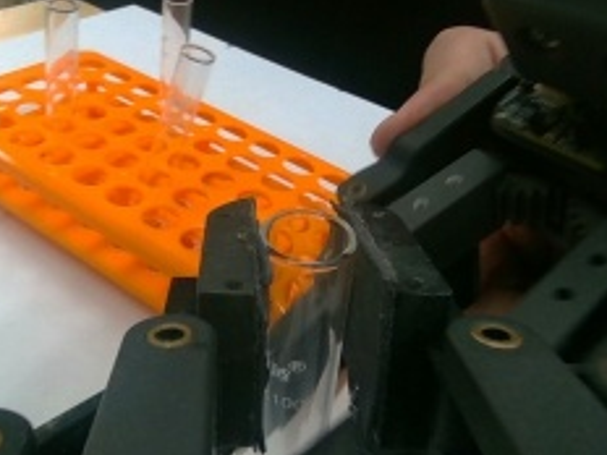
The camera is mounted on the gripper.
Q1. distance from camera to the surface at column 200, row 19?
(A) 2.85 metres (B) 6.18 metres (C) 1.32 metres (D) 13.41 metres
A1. (C) 1.32 metres

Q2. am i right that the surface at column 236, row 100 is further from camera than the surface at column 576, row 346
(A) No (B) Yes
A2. (B) Yes

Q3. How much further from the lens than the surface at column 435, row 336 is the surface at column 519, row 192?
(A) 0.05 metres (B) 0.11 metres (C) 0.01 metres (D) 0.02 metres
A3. (A) 0.05 metres

